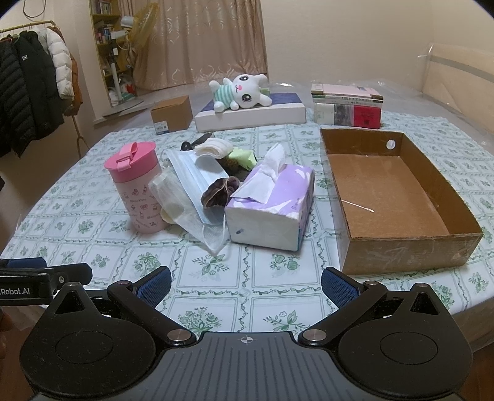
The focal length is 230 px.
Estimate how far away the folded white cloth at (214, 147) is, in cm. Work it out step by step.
True size ≈ 6.2 cm
Endpoints: (198, 145), (232, 151)
Apparent size = √((232 − 198)² + (151 − 145)²) = 35 px
Depth = focal length × true size ÷ apparent size = 230 × 6.2 ÷ 35 = 40.7 cm
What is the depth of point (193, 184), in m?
0.361
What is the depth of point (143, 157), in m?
0.308
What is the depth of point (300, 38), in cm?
114.7
